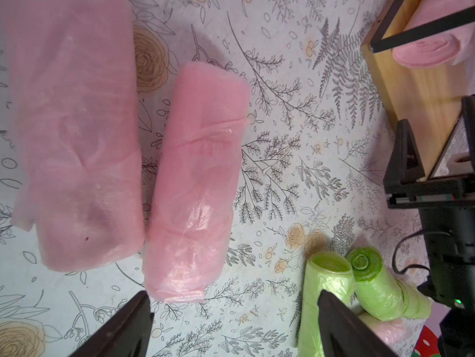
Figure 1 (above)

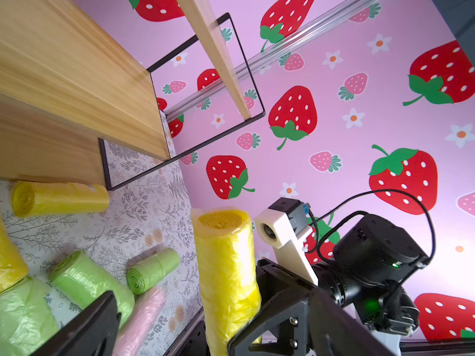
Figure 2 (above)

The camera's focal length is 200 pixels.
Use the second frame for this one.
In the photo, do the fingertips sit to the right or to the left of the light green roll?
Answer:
right
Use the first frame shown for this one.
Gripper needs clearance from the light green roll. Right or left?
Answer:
left
